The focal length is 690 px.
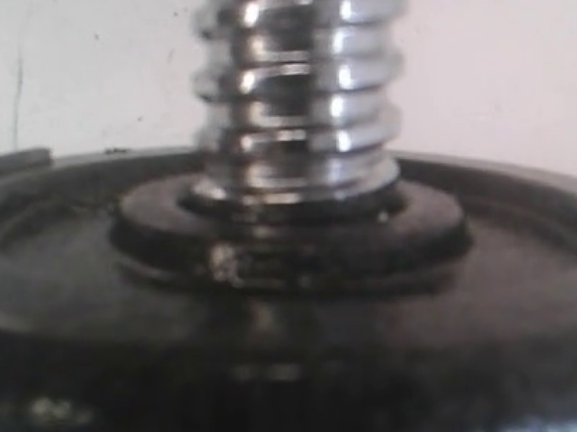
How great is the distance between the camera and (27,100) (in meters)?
0.200

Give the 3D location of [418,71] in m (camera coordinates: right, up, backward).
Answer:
(0.042, 0.047, -0.223)

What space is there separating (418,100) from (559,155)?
4.9 centimetres

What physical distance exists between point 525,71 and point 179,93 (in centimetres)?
11.3

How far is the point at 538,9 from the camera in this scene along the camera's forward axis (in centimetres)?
23.5

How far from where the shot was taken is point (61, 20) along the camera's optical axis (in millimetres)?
207

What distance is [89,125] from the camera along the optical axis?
20.1 centimetres

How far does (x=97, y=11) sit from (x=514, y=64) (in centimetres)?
13.3

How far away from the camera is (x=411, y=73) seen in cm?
22.3

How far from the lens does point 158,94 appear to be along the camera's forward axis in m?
0.207

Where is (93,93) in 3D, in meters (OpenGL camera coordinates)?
(-0.057, 0.036, -0.204)

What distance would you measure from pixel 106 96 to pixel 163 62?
20 millimetres

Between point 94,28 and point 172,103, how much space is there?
1.26 inches

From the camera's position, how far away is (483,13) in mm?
231

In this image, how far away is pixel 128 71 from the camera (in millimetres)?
207

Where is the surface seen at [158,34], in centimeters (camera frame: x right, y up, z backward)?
(-3.9, 5.5, -21.1)

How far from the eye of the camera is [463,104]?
0.223 m
